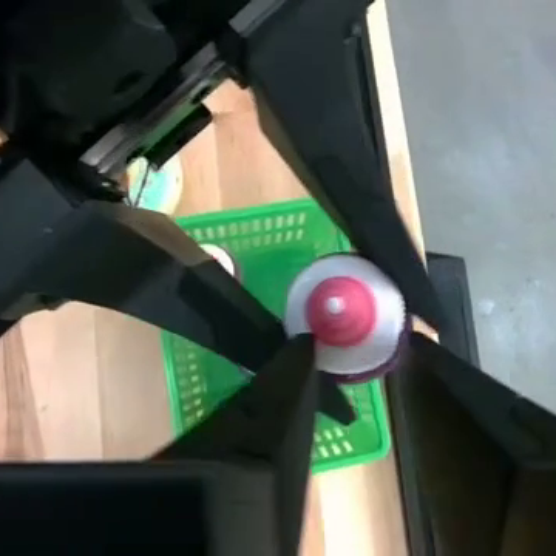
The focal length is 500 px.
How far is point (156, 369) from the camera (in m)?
0.32
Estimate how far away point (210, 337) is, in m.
0.10
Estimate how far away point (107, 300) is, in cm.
9.5
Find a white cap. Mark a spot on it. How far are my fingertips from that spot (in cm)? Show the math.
Where the fingertips would meet: pixel (370, 358), depth ≈ 10.9 cm
White cap: pixel (371, 354), depth ≈ 10.4 cm
Ahead = object depth - fingertip depth = 10.4 - 10.9 = -0.5 cm
Right of the fingertips ≈ 0.0 cm
Down from the fingertips ≈ -0.2 cm
Distance = √(ahead² + right² + down²) = √((-0.5)² + 0.0² + (-0.2)²) = 0.5 cm
